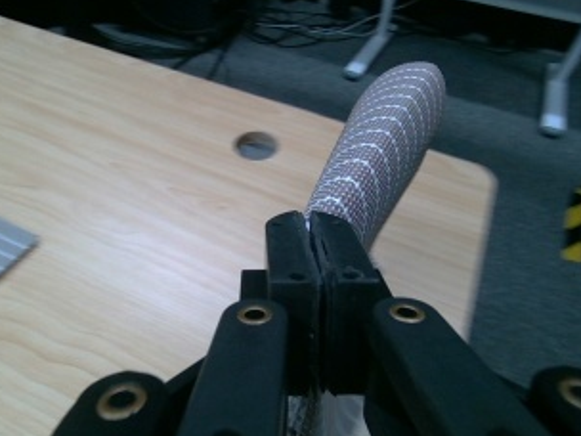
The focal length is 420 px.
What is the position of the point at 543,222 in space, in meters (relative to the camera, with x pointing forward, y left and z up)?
(1.306, -0.772, -0.015)

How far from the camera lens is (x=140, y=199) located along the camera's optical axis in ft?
1.33

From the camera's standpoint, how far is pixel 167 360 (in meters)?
0.30

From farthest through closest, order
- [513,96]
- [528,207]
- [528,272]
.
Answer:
[513,96], [528,207], [528,272]

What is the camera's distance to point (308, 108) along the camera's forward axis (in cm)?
161.9

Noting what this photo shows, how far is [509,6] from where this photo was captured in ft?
5.52

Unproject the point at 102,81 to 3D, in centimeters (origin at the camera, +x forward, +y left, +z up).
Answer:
(52.6, 24.6, 17.9)

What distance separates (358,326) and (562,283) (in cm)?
131.4

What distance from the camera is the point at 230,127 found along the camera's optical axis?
48.5 cm

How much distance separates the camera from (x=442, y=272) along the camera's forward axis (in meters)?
0.37

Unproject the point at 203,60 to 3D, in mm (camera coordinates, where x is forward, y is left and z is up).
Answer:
(1789, 382, 689)

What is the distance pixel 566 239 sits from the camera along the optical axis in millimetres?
1267

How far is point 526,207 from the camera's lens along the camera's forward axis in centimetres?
134.1

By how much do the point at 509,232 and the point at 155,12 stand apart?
5.045 ft

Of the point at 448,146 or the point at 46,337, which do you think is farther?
the point at 448,146

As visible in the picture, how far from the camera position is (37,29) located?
1.962 ft

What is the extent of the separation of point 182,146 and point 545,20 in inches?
82.09

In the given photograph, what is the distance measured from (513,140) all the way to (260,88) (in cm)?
97.5

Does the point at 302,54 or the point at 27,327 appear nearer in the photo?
the point at 27,327

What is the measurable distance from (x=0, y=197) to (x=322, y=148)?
33.6 cm

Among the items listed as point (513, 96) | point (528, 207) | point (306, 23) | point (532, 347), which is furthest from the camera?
point (306, 23)

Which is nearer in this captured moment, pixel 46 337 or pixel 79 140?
pixel 46 337

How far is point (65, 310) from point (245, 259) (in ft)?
0.50
